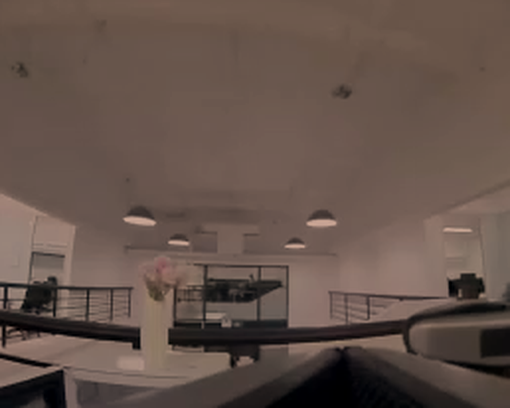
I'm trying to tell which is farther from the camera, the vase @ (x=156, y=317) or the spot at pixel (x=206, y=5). The spot at pixel (x=206, y=5).
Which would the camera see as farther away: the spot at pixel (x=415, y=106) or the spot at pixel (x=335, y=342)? The spot at pixel (x=415, y=106).
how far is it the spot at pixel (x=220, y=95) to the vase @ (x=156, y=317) 11.3 ft.
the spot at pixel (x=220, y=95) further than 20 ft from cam Nope.
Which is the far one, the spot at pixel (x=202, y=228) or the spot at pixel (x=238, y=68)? The spot at pixel (x=202, y=228).
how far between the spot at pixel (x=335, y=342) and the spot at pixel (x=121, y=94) 12.8 ft.
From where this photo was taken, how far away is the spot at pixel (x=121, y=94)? 12.5 ft.
